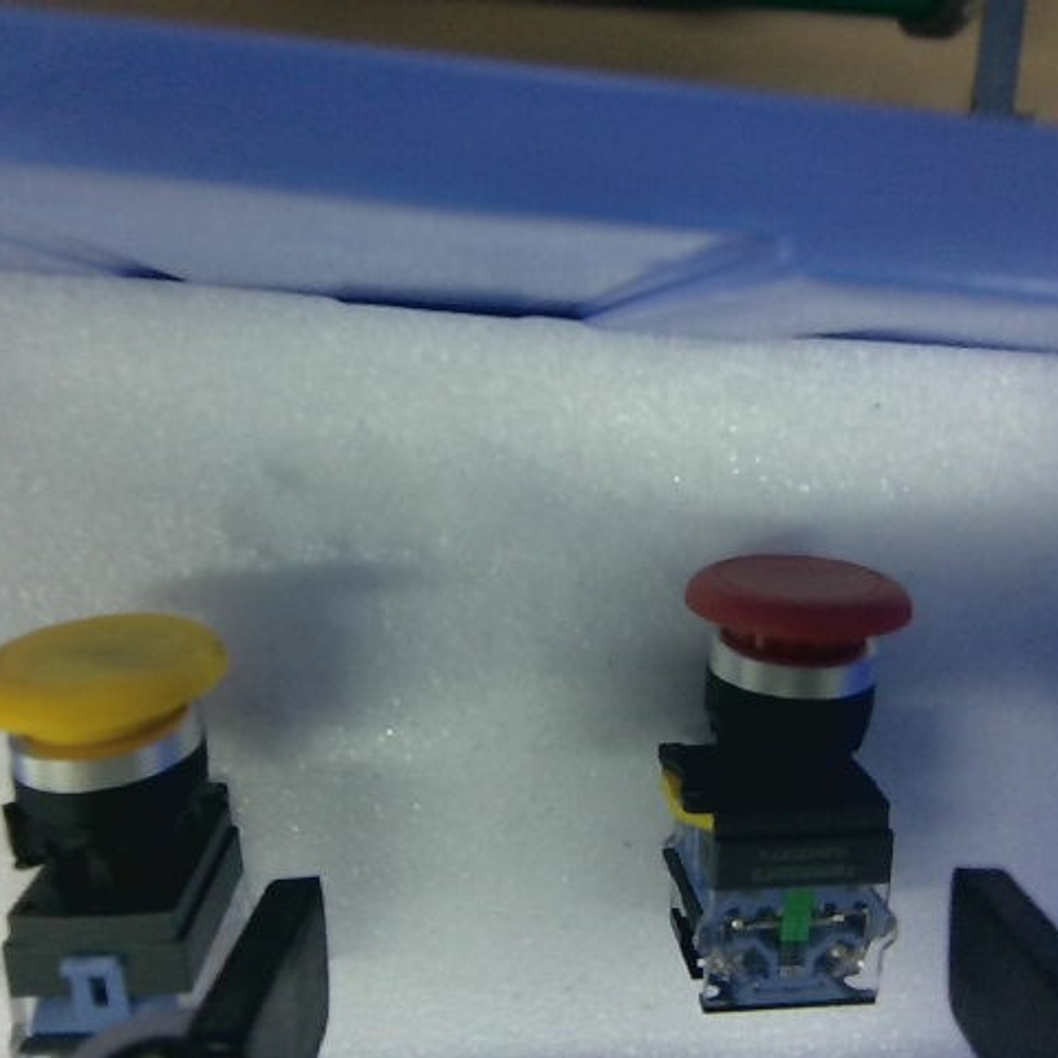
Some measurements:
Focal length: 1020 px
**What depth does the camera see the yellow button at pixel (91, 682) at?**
16.3 cm

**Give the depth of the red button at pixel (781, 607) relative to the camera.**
17.7 cm

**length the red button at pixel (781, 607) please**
3.8 cm

